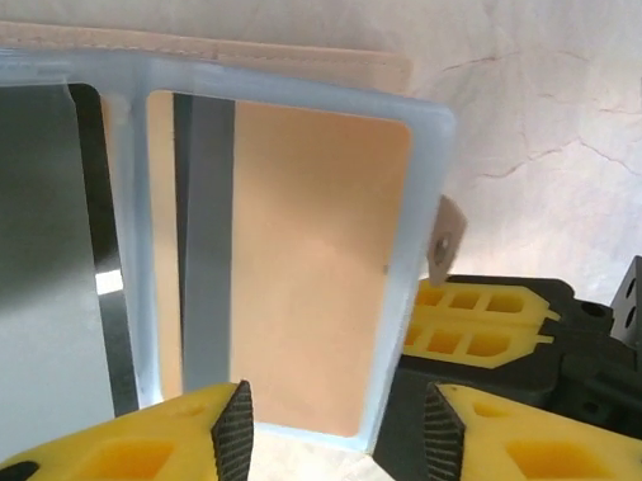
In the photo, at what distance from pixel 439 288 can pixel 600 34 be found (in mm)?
130

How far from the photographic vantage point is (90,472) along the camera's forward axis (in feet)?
0.21

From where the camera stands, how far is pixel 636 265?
0.498ft

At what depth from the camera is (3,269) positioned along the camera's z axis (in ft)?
0.32

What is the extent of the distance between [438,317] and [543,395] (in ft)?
0.12

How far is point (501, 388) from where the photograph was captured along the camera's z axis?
0.11m

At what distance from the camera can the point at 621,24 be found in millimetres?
198

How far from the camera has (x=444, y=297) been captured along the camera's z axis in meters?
0.15

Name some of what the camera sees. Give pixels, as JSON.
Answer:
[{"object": "opened holder", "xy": [425, 156]}]

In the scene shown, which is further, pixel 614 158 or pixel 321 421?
pixel 614 158

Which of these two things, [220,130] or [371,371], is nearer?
[220,130]

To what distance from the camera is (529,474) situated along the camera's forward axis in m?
0.07

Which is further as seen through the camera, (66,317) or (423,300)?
(423,300)

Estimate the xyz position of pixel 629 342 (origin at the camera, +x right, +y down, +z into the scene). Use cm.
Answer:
(7.9, 2.6, 12.6)

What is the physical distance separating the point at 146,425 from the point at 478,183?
15.5 cm

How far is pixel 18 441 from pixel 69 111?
0.275 ft

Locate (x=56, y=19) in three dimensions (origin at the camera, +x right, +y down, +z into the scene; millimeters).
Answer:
(-49, -41, 91)

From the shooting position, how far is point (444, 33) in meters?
0.15
